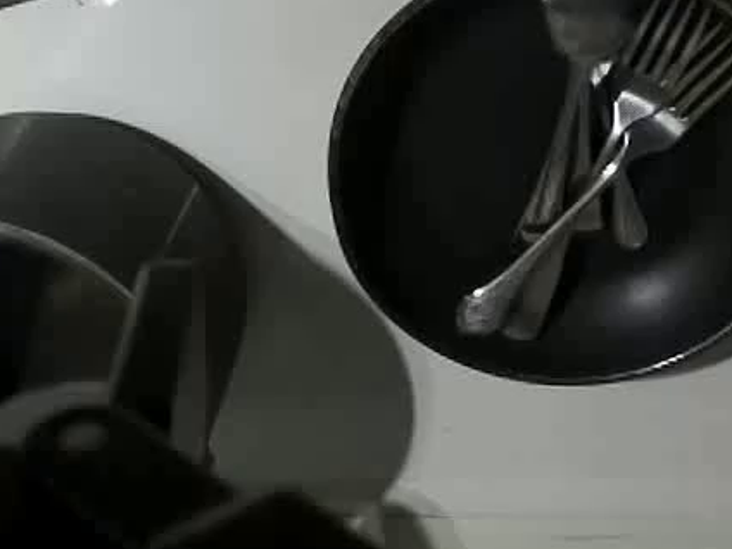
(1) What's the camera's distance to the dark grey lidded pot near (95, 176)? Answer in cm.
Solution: 54.9 cm or so.
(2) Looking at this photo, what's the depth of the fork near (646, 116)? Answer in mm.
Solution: 537 mm, roughly.
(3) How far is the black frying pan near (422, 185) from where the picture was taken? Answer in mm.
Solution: The depth is 583 mm.
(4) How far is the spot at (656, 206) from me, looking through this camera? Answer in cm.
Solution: Depth: 57.4 cm.
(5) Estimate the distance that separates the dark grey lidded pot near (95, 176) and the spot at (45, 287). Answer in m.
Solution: Approximately 0.070 m.
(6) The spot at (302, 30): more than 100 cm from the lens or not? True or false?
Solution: false
